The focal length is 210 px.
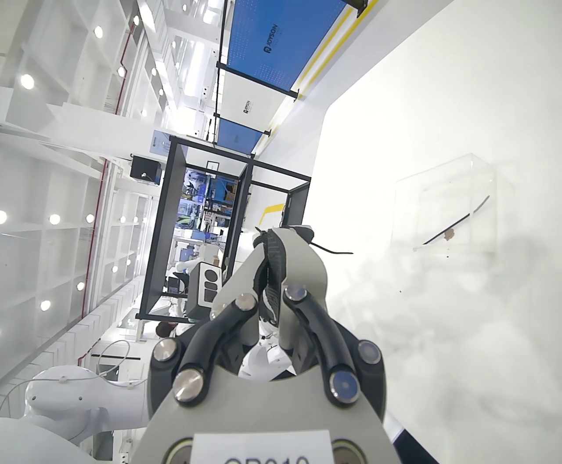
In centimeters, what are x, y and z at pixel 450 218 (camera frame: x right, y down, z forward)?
(21.5, -0.7, 25.2)

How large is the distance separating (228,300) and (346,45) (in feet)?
9.270

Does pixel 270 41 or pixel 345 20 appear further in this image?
pixel 270 41

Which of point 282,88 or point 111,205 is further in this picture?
point 111,205

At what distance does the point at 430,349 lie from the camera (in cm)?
23.8

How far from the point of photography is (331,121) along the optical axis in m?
0.620

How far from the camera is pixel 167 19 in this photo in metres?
3.470

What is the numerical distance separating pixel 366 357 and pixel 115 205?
5308mm

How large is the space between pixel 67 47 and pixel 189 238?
334.7 centimetres

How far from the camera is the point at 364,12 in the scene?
1.853 metres

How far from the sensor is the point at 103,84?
3.022 m

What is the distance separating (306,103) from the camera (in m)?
2.777

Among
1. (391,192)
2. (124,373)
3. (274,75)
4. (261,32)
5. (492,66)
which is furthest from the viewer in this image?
(124,373)

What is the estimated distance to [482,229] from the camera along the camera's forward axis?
0.215 metres

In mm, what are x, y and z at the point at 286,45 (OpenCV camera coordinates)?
(131, -2180, 2490)

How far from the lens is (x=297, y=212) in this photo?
4.028 ft

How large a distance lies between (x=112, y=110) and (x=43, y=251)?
2.420 m
